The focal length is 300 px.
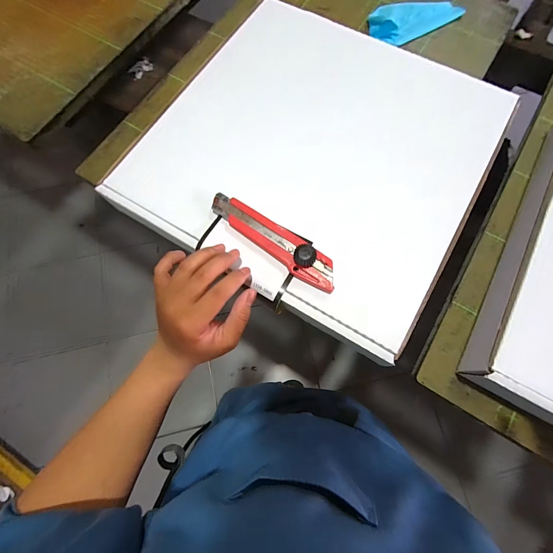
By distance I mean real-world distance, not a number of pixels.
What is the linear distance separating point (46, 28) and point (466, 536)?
2.764ft

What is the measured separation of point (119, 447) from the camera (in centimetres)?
26.0

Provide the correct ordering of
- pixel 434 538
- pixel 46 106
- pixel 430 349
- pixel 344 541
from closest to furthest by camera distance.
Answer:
1. pixel 344 541
2. pixel 434 538
3. pixel 430 349
4. pixel 46 106

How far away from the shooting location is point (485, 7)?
1.662 ft

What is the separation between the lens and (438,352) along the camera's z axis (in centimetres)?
32.7

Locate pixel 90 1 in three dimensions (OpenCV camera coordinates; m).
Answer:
(-0.321, -0.472, 0.519)

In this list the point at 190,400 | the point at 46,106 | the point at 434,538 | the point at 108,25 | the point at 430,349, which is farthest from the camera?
the point at 190,400

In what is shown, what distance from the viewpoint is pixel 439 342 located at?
331 mm

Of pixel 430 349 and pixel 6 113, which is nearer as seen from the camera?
pixel 430 349

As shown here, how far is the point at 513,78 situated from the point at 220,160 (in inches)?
24.65

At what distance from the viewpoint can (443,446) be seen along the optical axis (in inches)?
45.33

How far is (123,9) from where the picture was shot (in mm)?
508

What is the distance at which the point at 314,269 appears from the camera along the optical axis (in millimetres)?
292

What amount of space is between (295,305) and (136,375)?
0.162 meters

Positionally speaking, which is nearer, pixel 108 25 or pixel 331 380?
pixel 108 25

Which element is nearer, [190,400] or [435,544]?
[435,544]

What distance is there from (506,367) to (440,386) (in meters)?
0.643

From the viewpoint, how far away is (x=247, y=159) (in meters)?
0.459

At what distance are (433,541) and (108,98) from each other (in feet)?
3.277

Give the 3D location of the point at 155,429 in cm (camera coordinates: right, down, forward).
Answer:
(-11.5, 14.4, 28.5)

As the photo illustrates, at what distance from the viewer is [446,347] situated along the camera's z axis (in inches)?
12.90

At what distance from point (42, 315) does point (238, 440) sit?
71.16 inches

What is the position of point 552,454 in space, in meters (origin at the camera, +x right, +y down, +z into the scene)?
(0.259, 0.167, 0.283)
